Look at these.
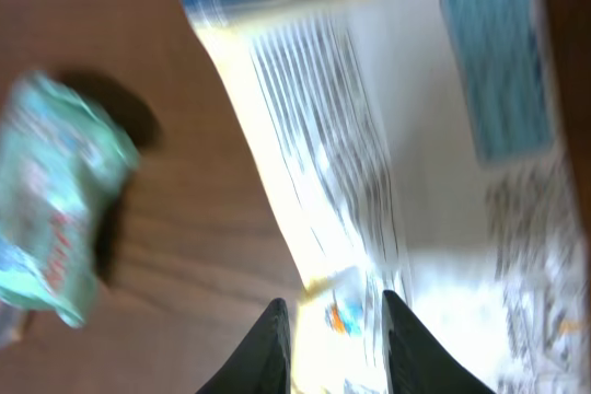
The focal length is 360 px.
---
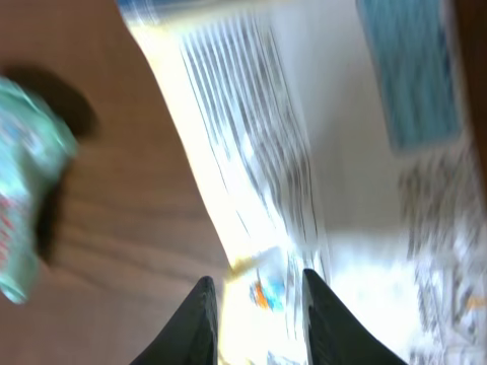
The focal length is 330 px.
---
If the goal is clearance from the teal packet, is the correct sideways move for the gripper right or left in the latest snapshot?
Right.
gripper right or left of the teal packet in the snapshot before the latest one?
Right.
